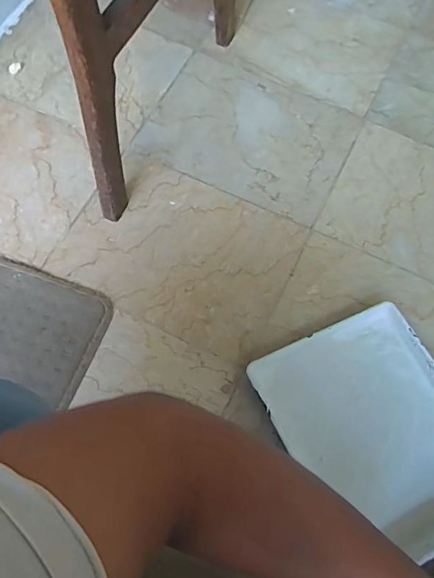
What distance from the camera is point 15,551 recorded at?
14.6cm

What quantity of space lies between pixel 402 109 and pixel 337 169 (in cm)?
20.9

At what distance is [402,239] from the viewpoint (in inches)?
31.17

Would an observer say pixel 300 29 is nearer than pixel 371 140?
No

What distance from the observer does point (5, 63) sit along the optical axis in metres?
0.971

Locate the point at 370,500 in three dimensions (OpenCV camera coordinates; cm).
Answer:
(22.8, 31.4, 58.2)

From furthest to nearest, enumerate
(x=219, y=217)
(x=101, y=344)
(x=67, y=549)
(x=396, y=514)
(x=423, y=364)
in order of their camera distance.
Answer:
(x=219, y=217)
(x=101, y=344)
(x=423, y=364)
(x=396, y=514)
(x=67, y=549)

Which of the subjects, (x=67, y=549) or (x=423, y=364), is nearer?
(x=67, y=549)

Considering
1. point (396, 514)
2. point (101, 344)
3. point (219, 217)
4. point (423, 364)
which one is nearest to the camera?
point (396, 514)

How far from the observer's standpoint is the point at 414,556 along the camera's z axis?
51.5 centimetres

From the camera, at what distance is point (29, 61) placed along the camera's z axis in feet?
3.162

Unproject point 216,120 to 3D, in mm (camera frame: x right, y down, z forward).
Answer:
(2, -340, 910)

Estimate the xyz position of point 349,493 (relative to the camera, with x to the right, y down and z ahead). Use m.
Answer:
(0.198, 0.304, 0.588)

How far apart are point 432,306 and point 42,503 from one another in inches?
28.86

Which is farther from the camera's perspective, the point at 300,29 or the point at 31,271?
the point at 300,29

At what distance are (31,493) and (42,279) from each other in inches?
25.30

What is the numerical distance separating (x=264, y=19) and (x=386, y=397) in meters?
0.876

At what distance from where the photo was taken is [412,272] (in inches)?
30.15

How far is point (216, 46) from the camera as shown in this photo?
983 millimetres

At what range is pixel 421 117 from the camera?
0.900 m

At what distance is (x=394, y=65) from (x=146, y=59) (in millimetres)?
540

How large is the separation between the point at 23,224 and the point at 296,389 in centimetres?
57.0

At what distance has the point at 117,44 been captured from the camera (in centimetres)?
61.6
